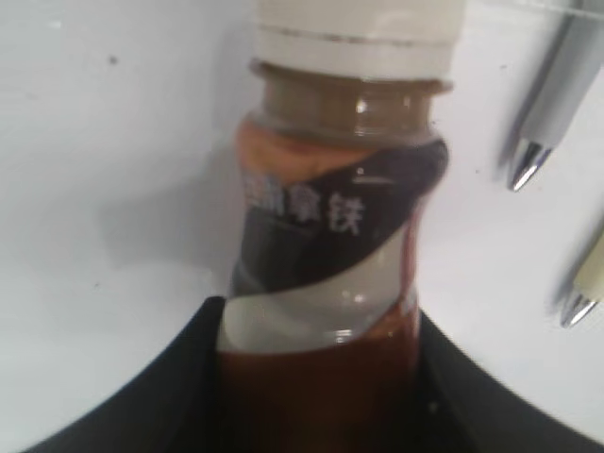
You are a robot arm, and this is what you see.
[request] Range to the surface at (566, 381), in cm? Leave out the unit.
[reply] 20.1
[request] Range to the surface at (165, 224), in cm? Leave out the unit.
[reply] 13.5
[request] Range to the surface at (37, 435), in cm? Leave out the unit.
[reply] 16.9
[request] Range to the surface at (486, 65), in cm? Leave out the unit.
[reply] 12.5
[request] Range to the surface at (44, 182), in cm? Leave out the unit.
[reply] 12.3
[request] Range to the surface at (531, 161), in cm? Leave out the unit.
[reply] 13.9
